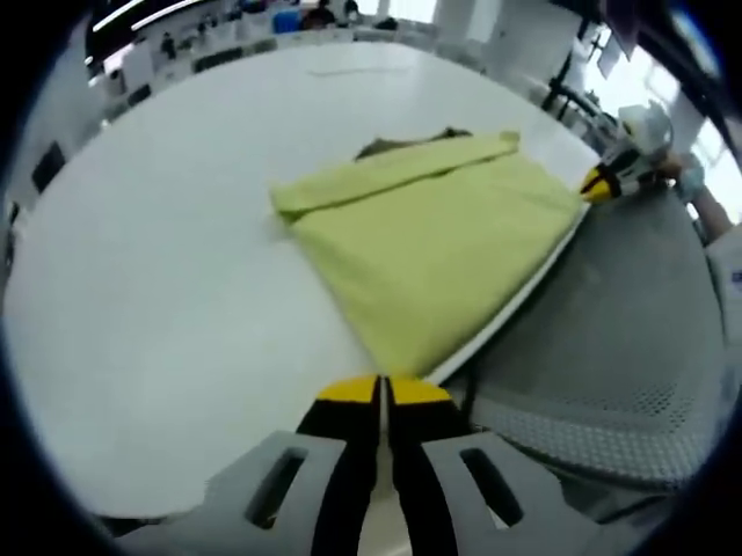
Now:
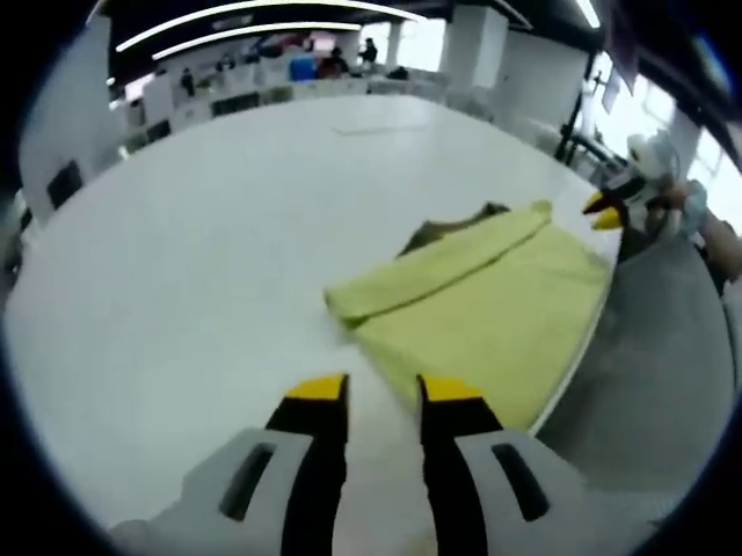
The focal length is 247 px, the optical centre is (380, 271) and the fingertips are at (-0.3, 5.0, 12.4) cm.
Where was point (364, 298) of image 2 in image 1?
[304, 194]
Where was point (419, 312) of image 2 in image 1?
[358, 211]
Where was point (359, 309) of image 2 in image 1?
[298, 204]
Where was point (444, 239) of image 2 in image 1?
[392, 151]
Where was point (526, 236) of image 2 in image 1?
[485, 158]
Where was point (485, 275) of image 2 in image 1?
[432, 185]
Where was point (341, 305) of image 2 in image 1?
[281, 200]
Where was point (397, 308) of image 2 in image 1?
[335, 205]
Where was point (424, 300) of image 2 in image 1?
[364, 200]
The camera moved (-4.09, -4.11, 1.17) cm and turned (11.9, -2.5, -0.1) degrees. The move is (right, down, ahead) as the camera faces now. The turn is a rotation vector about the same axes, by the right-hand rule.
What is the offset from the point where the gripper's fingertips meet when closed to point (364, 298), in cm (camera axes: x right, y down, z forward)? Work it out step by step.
Same point in image 1: (304, 194)
Lens distortion: too large to triangulate
Estimated depth ≈ 19.1 cm
Right of the camera = (x - centre x) * depth / focal length = (364 - 380) * 19.1 / 247 = -1.2 cm
Down from the camera = (y - centre y) * depth / focal length = (298 - 271) * 19.1 / 247 = 2.1 cm
Offset = (right, down, depth) - fingertips = (-1.2, 2.1, 19.1) - (-0.3, 5.0, 12.4) = (-0.9, -2.9, 6.7) cm
Between the fingers? no
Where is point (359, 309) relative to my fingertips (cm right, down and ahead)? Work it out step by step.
Same point in image 1: (298, 204)
Lens distortion: too large to triangulate
Estimated depth ≈ 18.3 cm
Right of the camera = (x - centre x) * depth / focal length = (359 - 380) * 18.3 / 247 = -1.6 cm
Down from the camera = (y - centre y) * depth / focal length = (309 - 271) * 18.3 / 247 = 2.8 cm
Offset = (right, down, depth) - fingertips = (-1.6, 2.8, 18.3) - (-0.3, 5.0, 12.4) = (-1.3, -2.2, 5.9) cm
Between the fingers? no
